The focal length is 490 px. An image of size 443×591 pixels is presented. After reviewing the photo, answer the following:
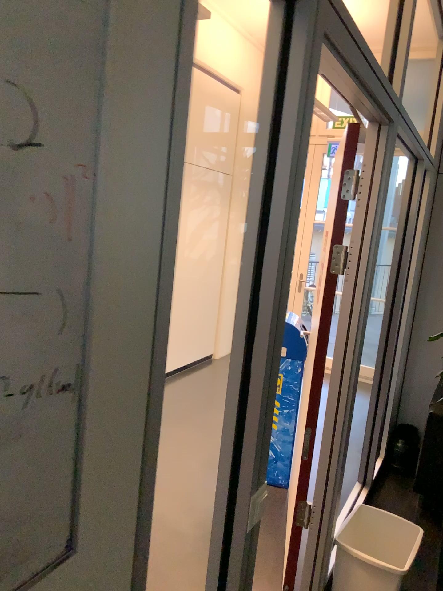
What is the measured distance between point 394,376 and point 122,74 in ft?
9.77

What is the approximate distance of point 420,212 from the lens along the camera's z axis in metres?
2.92

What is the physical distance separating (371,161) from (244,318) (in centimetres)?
112

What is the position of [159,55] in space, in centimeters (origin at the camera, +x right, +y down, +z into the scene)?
(-7, -27, 57)

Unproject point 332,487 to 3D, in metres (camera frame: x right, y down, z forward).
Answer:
(0.47, 0.84, 2.09)

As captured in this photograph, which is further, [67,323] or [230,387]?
[230,387]

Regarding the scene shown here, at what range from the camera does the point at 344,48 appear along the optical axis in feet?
4.08

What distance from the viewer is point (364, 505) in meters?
2.62

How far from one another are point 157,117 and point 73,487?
0.43 meters

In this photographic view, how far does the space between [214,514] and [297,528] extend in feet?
3.94

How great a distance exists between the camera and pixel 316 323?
208 cm

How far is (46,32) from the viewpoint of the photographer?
16.2 inches

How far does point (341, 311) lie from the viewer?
2.00 meters

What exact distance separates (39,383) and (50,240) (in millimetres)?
136

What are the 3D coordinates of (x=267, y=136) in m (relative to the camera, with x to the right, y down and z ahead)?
(0.10, -0.32, 1.04)

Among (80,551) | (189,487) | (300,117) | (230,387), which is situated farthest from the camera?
(189,487)

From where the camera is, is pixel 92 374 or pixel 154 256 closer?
pixel 92 374

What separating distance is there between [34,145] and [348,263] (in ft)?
5.55

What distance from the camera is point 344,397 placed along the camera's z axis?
202 centimetres

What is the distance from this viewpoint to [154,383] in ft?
2.22

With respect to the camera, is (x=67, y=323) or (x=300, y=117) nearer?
(x=67, y=323)

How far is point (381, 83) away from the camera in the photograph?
1654mm

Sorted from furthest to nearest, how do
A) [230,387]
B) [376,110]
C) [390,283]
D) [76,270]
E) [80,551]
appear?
[390,283]
[376,110]
[230,387]
[80,551]
[76,270]
